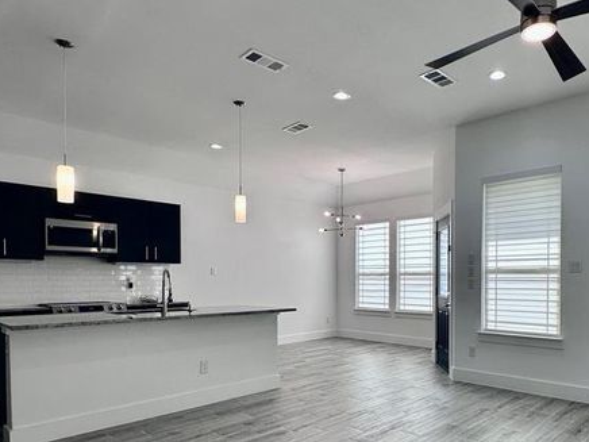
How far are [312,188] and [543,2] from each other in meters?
6.85

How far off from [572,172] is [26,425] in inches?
209

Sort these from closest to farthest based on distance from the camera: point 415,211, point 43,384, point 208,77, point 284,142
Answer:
point 43,384
point 208,77
point 284,142
point 415,211

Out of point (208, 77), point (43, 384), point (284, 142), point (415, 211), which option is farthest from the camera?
point (415, 211)

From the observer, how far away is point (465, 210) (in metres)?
5.15

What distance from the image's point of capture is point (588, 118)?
161 inches

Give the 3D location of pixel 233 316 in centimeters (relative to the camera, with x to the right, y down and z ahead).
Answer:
(-61, 104, 473)

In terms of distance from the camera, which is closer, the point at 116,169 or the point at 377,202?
the point at 116,169

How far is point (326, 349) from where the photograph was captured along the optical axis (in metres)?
7.64

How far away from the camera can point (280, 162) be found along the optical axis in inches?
286

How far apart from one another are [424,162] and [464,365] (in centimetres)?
351

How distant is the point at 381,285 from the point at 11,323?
615cm

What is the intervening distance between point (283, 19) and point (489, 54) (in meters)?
1.67

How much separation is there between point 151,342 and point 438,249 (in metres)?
4.04

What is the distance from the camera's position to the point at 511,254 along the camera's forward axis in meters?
4.64

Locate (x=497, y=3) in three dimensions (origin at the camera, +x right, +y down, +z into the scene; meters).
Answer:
(1.37, -1.43, 2.93)

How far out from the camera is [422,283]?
7.70m

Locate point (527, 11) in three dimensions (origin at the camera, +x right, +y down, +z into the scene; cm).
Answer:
(117, -103, 216)

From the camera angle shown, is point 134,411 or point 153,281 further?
point 153,281

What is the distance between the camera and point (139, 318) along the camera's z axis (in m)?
4.12

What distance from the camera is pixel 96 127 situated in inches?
238

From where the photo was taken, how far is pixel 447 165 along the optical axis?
5.55 metres

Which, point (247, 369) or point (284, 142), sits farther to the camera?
point (284, 142)
